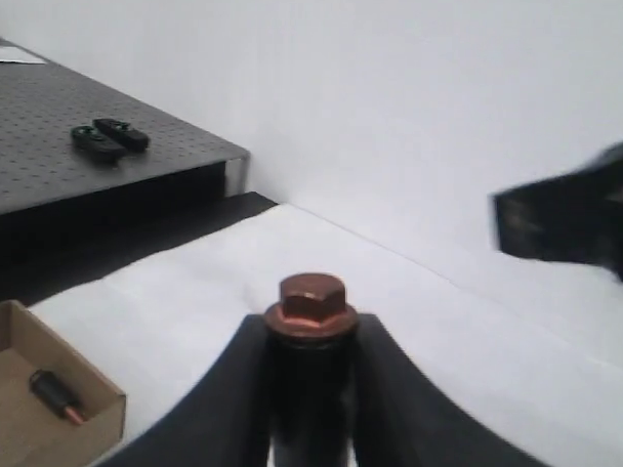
Find the box and give the pixel. (Use "unknown" if it's out of view.)
(10, 437)
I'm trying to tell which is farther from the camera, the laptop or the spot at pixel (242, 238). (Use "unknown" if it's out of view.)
unknown
